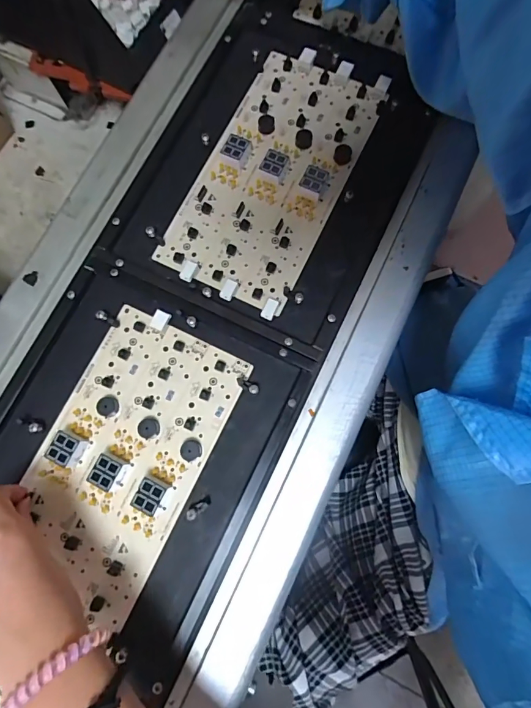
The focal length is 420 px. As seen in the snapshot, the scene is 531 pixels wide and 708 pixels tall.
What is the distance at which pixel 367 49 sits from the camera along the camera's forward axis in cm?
42.5

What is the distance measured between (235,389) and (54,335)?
0.171 meters

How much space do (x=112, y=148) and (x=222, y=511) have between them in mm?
353

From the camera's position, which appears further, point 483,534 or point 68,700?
point 483,534

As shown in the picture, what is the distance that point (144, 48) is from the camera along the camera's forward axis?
42.5 cm

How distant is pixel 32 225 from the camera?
20.02 inches

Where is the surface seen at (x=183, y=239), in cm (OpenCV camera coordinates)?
(-7.9, -10.9, 39.1)

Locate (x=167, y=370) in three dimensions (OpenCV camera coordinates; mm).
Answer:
(-87, 14, 366)

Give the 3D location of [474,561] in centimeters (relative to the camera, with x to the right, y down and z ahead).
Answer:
(15.9, 15.8, 32.8)

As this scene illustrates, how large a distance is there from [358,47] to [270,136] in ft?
0.440

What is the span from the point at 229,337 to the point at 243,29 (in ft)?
1.088

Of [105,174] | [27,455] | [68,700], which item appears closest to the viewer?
[68,700]

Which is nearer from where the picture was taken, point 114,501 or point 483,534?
point 483,534

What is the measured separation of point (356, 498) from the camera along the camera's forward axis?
1.895 ft

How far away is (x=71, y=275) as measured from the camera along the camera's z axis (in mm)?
377

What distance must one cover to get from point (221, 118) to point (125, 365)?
26.4cm

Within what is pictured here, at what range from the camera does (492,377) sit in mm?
314

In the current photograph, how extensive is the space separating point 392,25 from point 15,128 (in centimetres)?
48.5

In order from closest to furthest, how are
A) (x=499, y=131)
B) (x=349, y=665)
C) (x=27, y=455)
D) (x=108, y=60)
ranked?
(x=499, y=131) < (x=27, y=455) < (x=108, y=60) < (x=349, y=665)

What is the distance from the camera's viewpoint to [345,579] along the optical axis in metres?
0.528

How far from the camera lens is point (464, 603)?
0.328 meters

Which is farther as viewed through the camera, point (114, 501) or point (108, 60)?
point (108, 60)

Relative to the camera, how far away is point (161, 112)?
42.1 cm
